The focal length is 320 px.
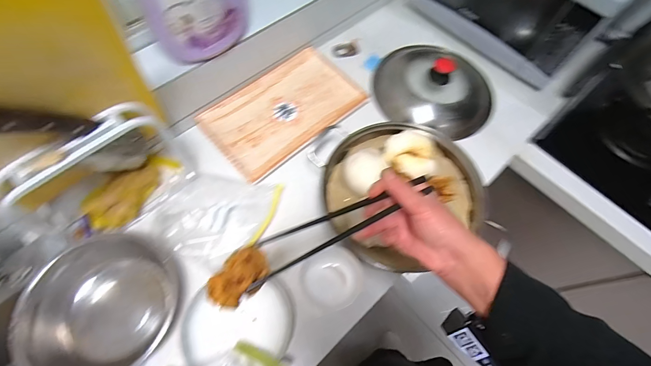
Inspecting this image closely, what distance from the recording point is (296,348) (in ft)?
1.813

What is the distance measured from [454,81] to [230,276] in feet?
2.329

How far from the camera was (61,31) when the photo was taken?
0.342 m

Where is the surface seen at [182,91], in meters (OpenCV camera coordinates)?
(-0.309, -0.198, 0.693)

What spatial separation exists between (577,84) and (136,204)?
101.4cm

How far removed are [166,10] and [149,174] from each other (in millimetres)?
319

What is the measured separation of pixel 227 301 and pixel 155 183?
18.01 inches

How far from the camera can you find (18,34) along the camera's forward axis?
0.309 m

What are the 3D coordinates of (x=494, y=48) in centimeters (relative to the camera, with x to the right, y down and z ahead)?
(44.0, -34.9, 83.3)

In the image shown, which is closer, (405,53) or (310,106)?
(310,106)

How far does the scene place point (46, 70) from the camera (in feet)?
1.159

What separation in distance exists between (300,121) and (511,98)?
0.539 meters

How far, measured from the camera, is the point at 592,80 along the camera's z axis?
741mm

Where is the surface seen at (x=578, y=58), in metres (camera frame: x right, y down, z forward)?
(0.570, -0.280, 0.720)

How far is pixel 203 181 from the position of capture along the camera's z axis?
0.662 m

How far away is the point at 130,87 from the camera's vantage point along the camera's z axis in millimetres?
473

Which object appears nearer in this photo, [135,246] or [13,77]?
[13,77]

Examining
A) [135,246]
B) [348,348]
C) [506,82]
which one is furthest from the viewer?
[348,348]

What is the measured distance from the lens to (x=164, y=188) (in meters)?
0.651

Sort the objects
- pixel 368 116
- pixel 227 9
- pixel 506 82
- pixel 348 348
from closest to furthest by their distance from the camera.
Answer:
pixel 227 9, pixel 368 116, pixel 506 82, pixel 348 348

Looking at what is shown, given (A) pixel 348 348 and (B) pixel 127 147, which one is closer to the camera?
(B) pixel 127 147

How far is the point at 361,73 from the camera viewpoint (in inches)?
33.00

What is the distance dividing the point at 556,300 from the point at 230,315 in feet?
1.532
